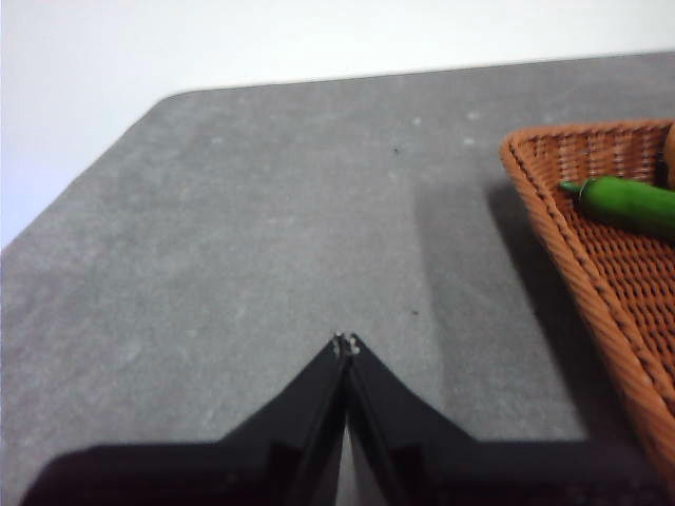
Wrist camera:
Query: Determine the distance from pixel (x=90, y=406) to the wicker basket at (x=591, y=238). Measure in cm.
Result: Best guess: 33.0 cm.
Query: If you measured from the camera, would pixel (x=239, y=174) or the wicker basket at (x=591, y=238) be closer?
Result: The closer one is the wicker basket at (x=591, y=238).
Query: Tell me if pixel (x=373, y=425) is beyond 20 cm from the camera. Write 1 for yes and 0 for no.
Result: 0
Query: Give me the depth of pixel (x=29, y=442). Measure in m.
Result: Maybe 0.248 m.
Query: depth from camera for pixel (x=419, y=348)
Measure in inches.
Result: It's roughly 10.9 in from the lens.
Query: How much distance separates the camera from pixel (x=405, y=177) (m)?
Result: Its depth is about 0.448 m.
